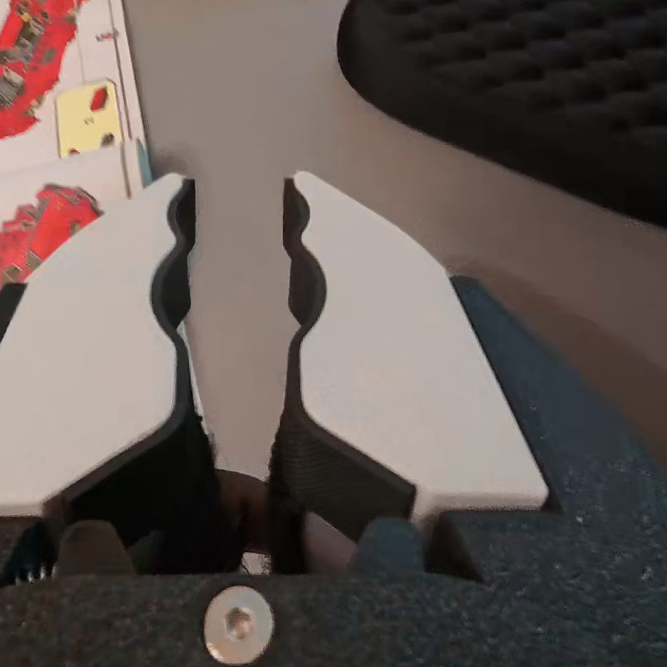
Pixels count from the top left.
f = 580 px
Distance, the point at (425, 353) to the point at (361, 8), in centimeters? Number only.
19.9
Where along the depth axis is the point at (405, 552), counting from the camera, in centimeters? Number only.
6.5
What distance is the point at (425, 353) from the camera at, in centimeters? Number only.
8.6
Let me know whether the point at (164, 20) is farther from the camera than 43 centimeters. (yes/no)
no
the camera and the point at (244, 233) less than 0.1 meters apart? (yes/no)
no
